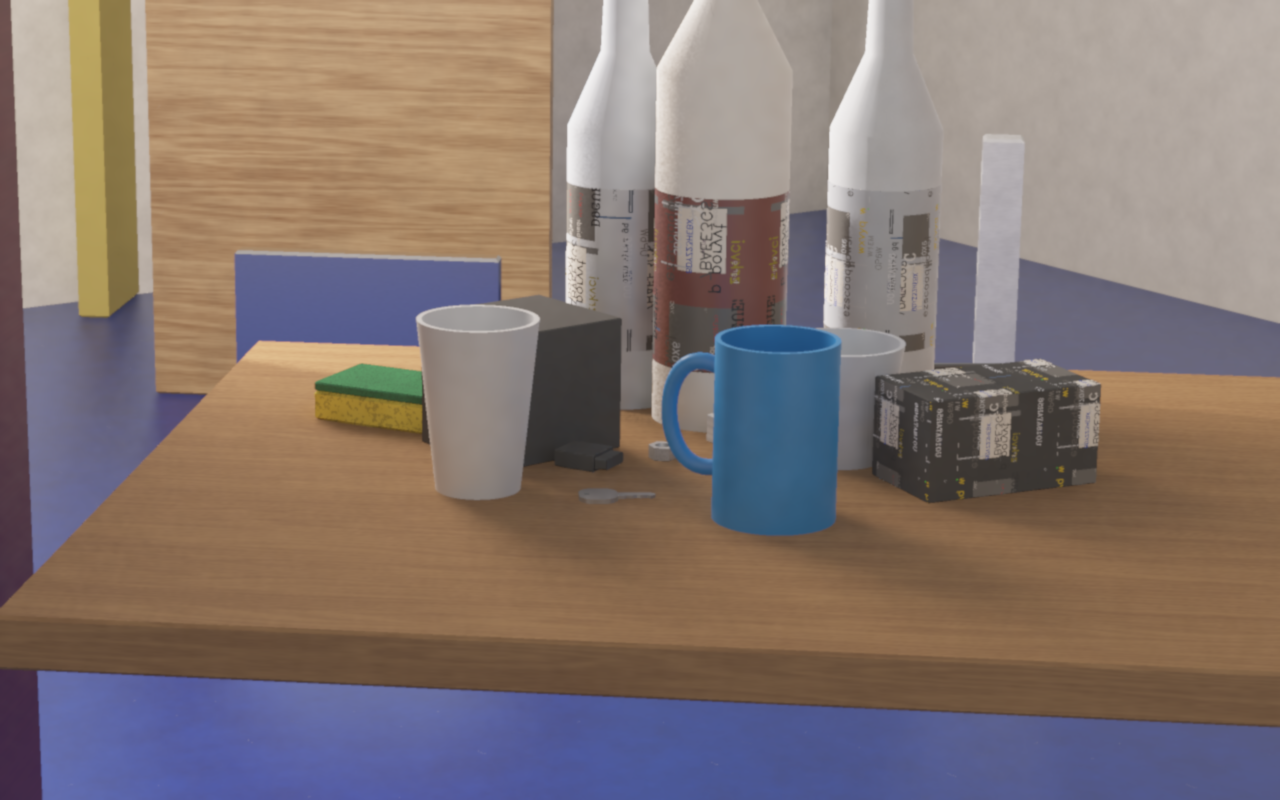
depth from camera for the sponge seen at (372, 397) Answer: 6.2 ft
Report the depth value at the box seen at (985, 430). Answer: 5.7 ft
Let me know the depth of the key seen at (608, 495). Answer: 5.7 ft
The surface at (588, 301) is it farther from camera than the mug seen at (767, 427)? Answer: yes
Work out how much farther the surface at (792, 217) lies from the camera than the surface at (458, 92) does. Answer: 5.5 ft
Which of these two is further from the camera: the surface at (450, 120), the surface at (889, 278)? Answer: the surface at (450, 120)
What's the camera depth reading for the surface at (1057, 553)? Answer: 5.4 ft
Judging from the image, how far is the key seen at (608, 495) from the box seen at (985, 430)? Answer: 0.8 ft
